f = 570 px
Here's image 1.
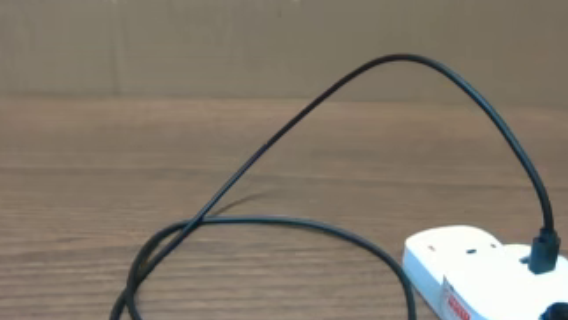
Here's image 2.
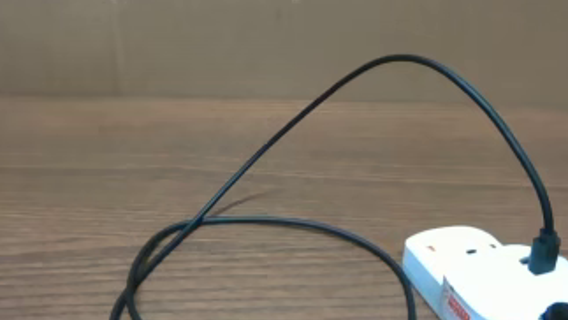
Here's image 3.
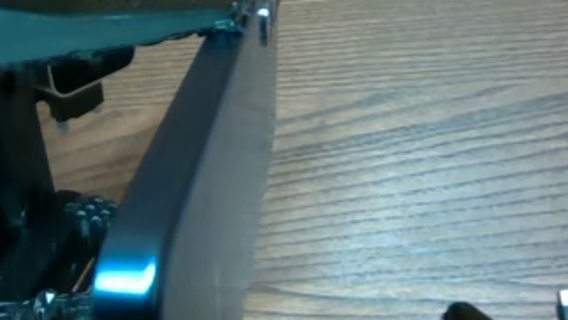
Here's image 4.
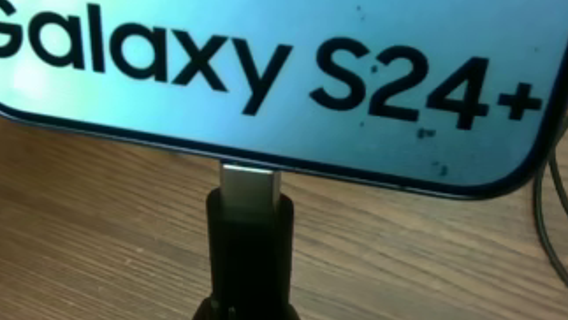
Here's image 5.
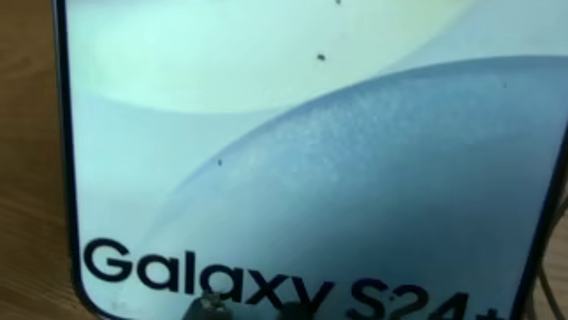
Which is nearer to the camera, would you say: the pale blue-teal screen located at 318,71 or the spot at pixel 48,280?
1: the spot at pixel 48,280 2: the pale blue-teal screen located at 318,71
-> 2
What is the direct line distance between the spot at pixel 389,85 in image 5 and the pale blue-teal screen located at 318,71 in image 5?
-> 9 mm
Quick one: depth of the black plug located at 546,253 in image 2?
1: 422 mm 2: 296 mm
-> 2
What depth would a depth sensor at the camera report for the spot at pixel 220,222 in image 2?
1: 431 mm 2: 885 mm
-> 1
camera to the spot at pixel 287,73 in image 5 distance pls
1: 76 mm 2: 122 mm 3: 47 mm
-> 1
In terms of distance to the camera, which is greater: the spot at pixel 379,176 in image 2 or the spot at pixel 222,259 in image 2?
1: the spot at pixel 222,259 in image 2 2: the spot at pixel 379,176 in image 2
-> 2
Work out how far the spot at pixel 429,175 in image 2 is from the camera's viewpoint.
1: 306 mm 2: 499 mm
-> 2
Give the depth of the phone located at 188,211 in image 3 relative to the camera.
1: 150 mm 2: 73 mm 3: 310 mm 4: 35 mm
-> 2
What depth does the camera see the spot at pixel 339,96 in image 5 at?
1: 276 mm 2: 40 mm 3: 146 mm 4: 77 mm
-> 4
